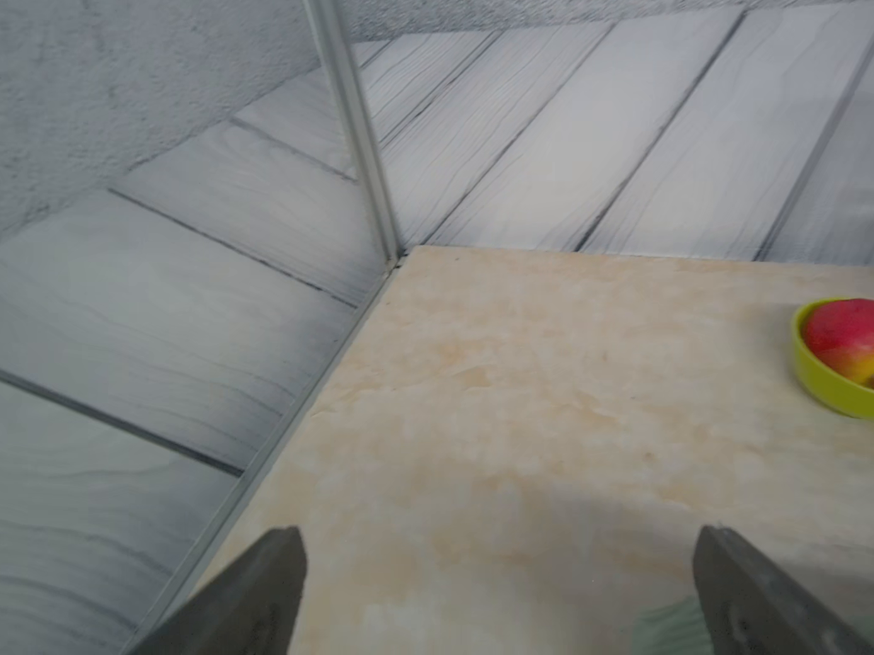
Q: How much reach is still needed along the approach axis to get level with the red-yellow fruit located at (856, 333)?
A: Approximately 213 millimetres.
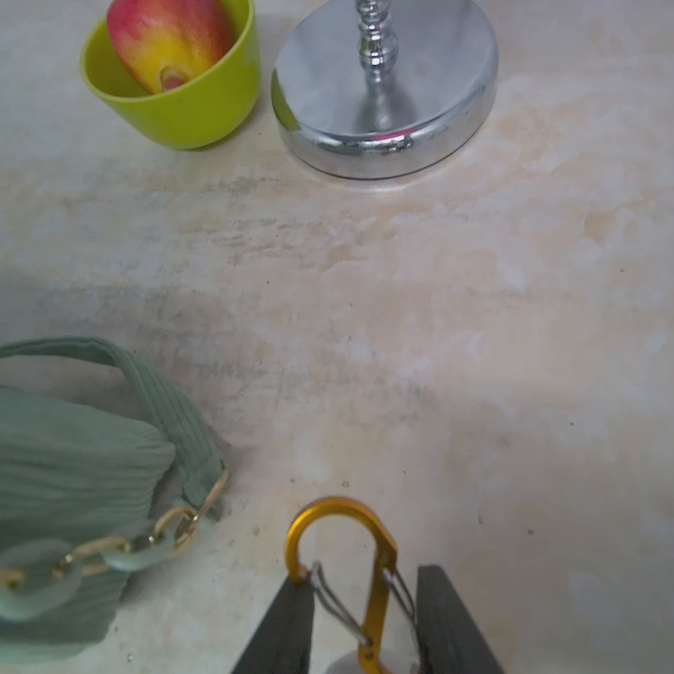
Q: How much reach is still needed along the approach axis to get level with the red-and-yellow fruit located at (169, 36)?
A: Approximately 197 millimetres.
